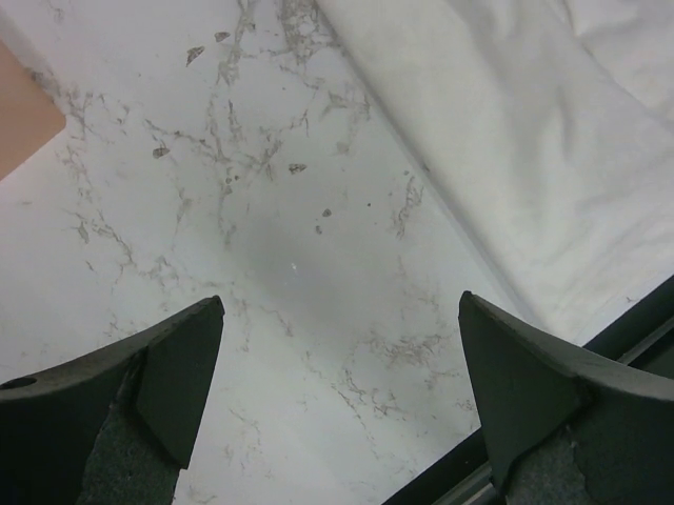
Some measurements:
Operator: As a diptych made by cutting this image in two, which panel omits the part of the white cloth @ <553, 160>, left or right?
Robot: left
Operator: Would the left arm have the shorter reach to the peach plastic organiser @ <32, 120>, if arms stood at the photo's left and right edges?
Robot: yes
